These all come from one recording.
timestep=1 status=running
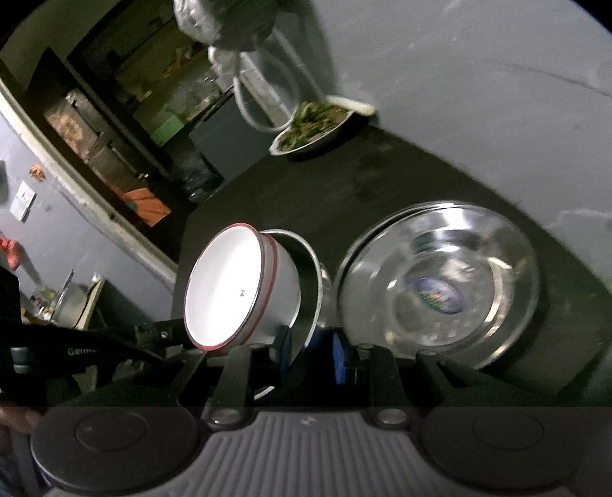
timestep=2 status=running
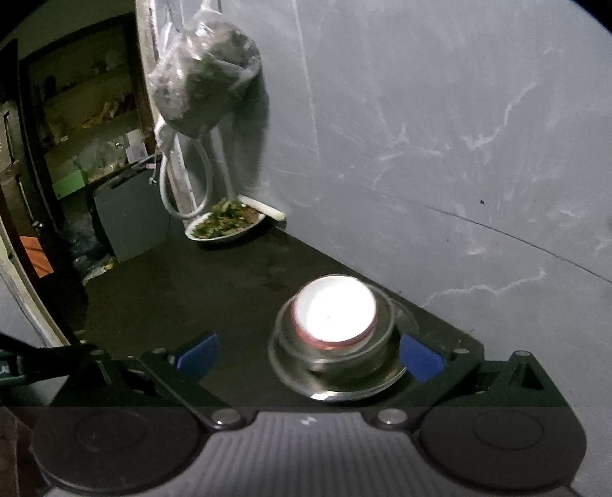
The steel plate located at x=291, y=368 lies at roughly 0.286 m from the camera.
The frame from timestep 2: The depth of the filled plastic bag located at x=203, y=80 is 0.413 m.
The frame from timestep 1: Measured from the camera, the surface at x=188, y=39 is 1.442 m away.
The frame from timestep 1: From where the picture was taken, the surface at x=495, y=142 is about 0.210 m away.
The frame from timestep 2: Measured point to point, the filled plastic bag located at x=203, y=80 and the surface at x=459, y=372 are 0.551 m apart.
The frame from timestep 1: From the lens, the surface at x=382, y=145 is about 0.425 m away.
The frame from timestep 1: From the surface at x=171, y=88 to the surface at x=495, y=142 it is 2.207 m.
